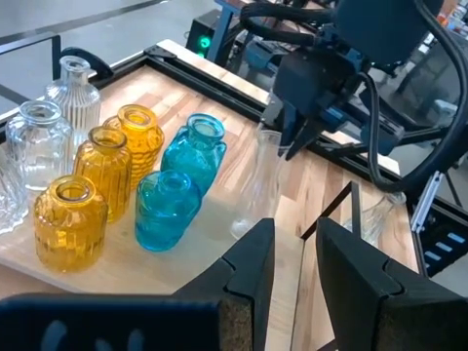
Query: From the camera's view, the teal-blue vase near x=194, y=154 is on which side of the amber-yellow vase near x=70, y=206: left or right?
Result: right
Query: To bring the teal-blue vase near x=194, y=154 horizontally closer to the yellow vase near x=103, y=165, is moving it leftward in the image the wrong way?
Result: no
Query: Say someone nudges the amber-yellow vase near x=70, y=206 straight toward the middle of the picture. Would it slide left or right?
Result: right
